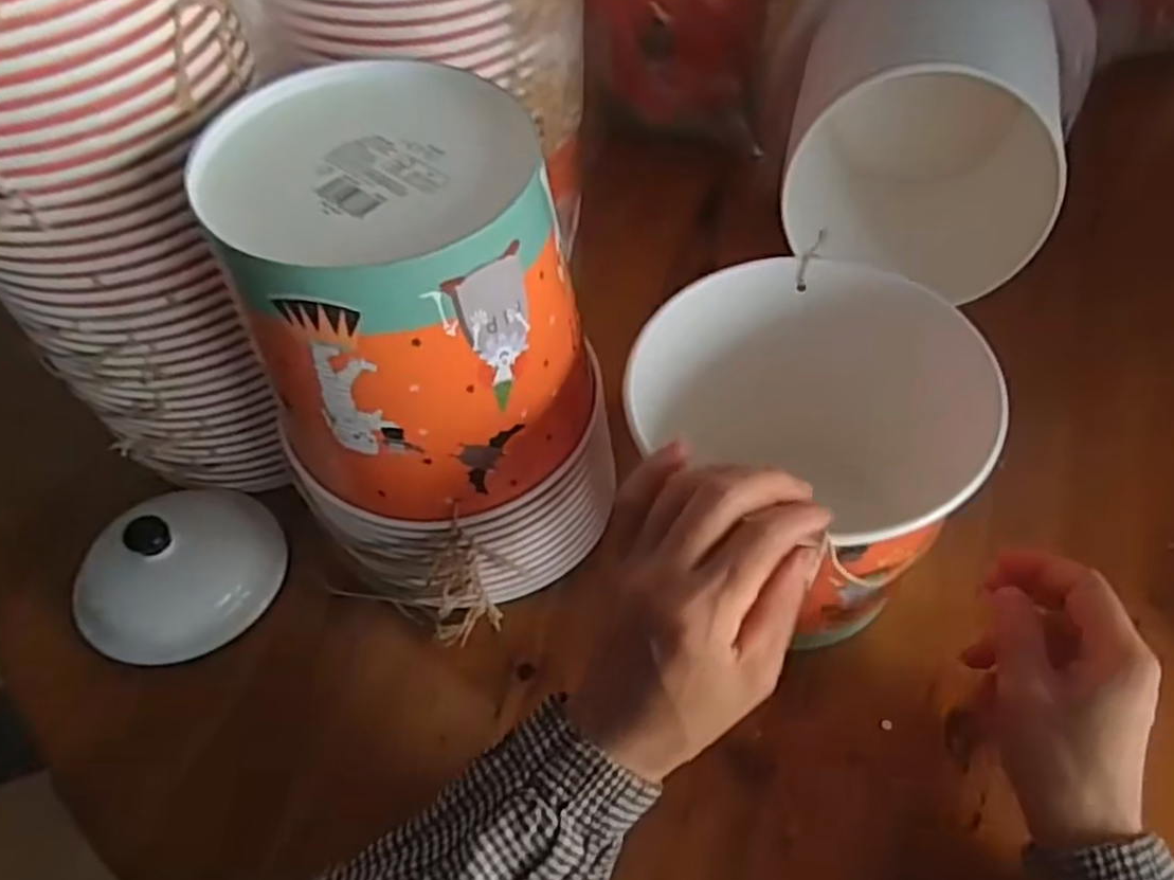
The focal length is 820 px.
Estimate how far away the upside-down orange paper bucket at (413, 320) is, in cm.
35.9
